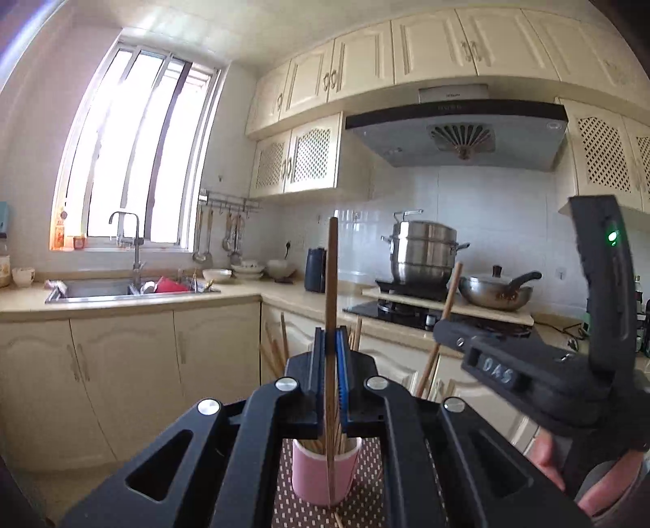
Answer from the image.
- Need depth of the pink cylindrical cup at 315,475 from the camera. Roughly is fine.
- 21 centimeters
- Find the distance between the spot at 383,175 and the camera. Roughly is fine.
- 137 centimeters
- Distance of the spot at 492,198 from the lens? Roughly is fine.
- 101 centimeters
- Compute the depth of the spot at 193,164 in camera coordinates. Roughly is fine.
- 135 centimeters
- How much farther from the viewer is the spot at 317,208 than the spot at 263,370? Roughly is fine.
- 50 centimeters
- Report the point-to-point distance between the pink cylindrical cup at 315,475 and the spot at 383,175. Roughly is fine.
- 144 centimeters
